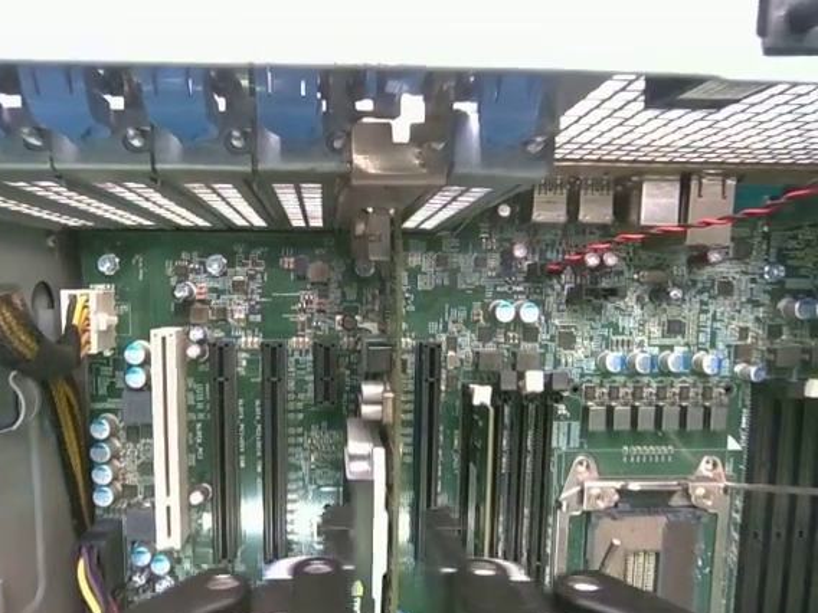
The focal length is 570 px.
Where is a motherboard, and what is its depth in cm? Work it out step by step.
Pixel: (556, 373)
Edges: (94, 463), (750, 422)
Size in the image = √((750 − 94)² + (463 − 422)²) = 657 px
Actual size ≈ 27.7 cm
Depth = focal length × actual size ÷ size in the image = 570 × 27.7 ÷ 657 = 24.0 cm
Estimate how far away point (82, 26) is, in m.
0.074
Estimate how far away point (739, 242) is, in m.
0.236
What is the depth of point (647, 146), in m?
0.174
